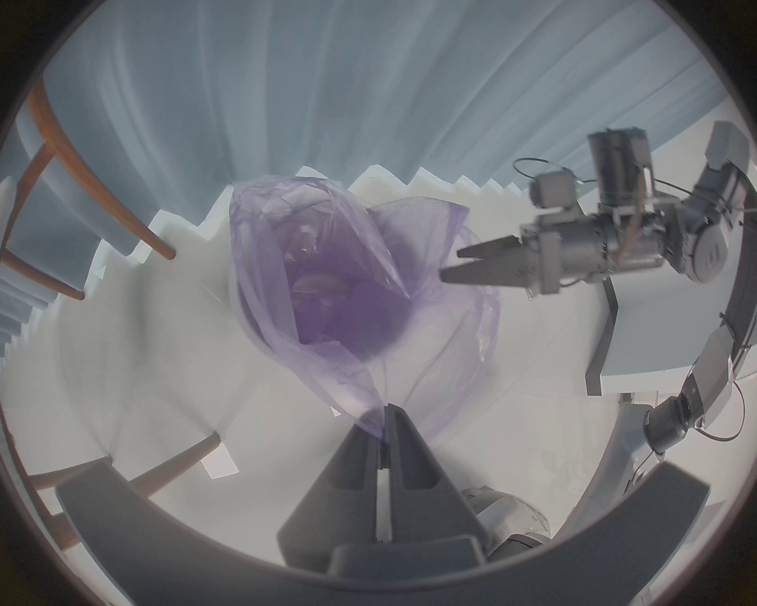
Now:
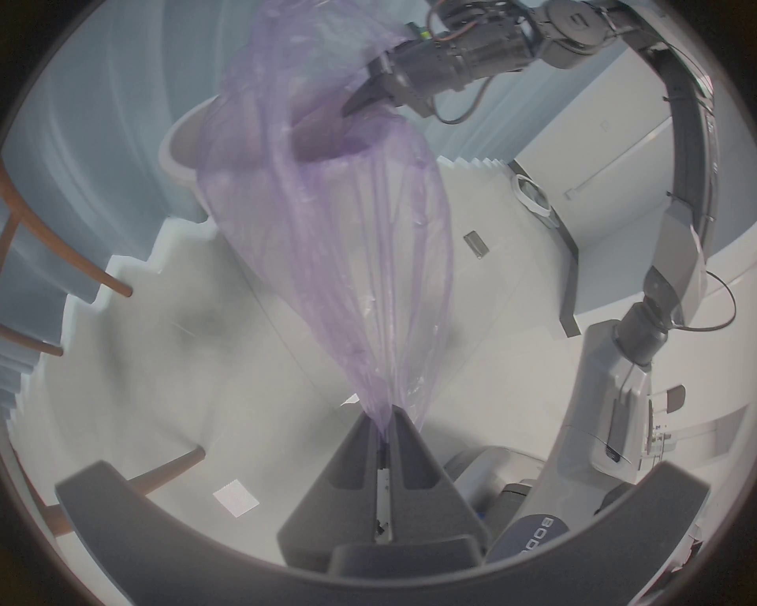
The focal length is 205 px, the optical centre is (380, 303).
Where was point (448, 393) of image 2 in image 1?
[471, 429]
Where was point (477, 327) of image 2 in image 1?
[512, 369]
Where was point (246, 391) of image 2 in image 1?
[278, 389]
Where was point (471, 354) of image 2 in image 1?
[500, 395]
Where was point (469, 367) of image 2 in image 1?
[496, 408]
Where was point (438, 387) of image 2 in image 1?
[464, 422]
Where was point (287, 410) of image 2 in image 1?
[316, 417]
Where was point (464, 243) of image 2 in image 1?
hidden
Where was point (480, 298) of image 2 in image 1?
[521, 340]
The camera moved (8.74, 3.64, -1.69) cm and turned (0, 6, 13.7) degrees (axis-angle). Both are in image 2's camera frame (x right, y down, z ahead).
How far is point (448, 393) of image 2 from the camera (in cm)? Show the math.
Same point in image 1: (471, 429)
Lens distortion: too large to triangulate
Estimated depth ~ 54.0 cm
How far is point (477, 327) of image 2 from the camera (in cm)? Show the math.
Same point in image 1: (512, 369)
Lens distortion: too large to triangulate
Estimated depth ~ 65.4 cm
